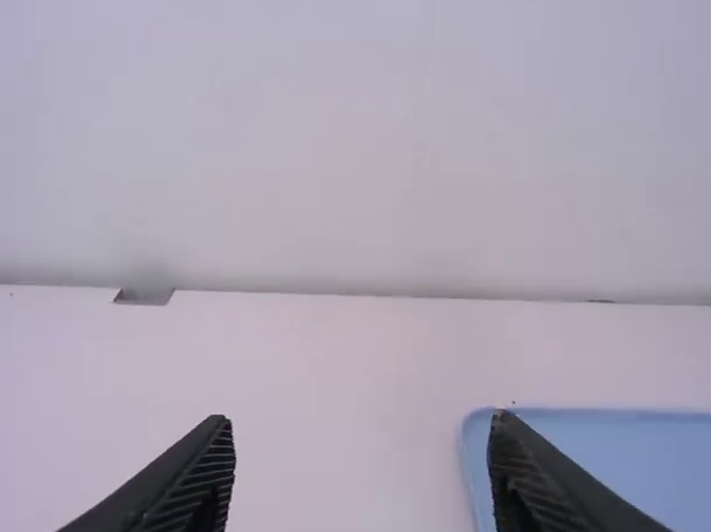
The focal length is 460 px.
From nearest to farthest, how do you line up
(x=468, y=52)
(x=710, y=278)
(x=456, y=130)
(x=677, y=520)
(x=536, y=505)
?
(x=536, y=505) → (x=677, y=520) → (x=468, y=52) → (x=456, y=130) → (x=710, y=278)

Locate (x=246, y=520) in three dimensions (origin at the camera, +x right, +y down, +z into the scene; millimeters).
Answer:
(-81, 190, 339)

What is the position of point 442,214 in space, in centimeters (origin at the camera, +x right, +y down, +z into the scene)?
(10.1, -6.0, 53.6)

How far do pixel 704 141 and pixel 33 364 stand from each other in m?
0.736

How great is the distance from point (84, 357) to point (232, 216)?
0.702 ft

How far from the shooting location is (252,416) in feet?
1.369

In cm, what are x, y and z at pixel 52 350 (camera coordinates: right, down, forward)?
(-31.4, 8.8, 47.3)

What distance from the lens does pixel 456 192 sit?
52.1 centimetres

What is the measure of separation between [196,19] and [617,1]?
1.282 feet

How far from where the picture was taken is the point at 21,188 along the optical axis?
0.520m

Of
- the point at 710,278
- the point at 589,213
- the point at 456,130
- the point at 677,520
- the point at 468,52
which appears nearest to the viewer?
the point at 677,520

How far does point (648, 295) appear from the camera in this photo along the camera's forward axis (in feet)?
1.962

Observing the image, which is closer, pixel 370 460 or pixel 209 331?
pixel 370 460

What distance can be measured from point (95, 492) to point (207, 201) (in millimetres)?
307

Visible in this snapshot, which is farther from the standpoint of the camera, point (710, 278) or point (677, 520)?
point (710, 278)

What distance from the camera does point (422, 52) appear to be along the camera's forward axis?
1.457ft

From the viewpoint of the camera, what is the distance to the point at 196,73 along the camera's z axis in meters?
0.454

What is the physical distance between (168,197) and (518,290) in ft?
1.454

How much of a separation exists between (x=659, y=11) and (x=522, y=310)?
33.2cm

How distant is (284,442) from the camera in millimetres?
397

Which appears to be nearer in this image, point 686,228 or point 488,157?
point 488,157

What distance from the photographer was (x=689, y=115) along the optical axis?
477mm

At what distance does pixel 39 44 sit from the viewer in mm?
441
